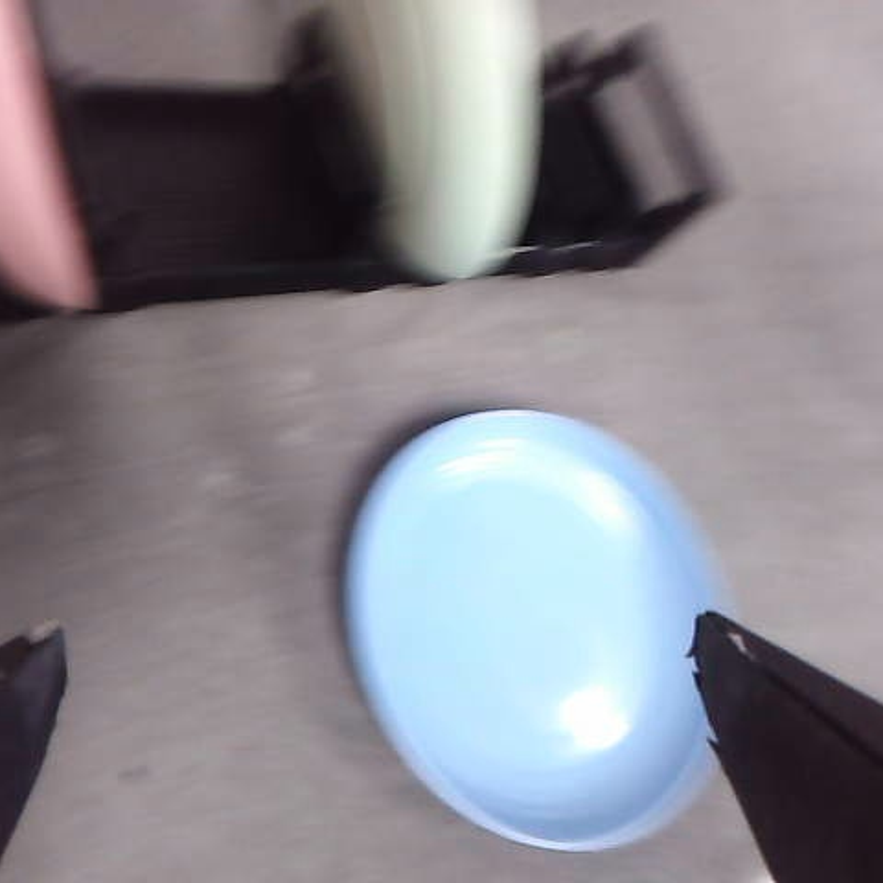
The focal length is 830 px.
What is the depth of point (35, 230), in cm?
26.0
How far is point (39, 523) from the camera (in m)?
0.34
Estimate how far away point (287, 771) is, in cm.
34.6
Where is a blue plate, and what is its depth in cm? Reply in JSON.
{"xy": [534, 578], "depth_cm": 41.9}
